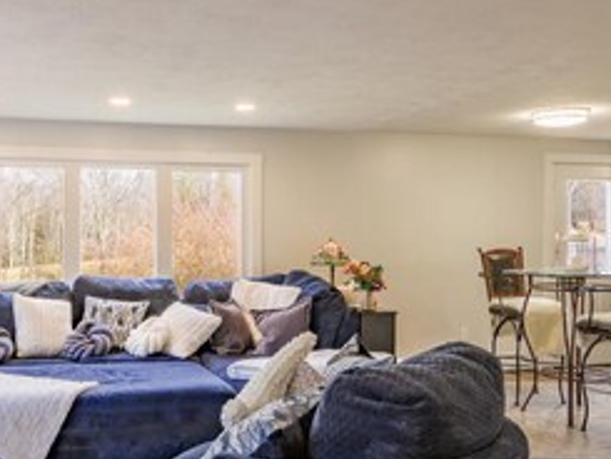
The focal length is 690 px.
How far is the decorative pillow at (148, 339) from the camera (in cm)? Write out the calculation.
Edge pixels: (125, 341), (167, 341)
Physical size: about 29.3 cm
Apparent size = 167 - 125 = 42 px
Distance from the camera = focal length * physical size / apparent size = 690 * 29.3 / 42 = 481.4 cm
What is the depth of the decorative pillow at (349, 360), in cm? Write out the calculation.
Edge pixels: (323, 381), (374, 355)
Physical size: about 21.6 cm
Apparent size = sqrt((374 - 323)^2 + (381 - 355)^2) = 57 px
Distance from the camera = focal length * physical size / apparent size = 690 * 21.6 / 57 = 261.5 cm
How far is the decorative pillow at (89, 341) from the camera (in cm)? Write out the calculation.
Edge pixels: (62, 349), (117, 349)
Physical size: about 37.9 cm
Apparent size = 117 - 62 = 55 px
Distance from the camera = focal length * physical size / apparent size = 690 * 37.9 / 55 = 475.5 cm
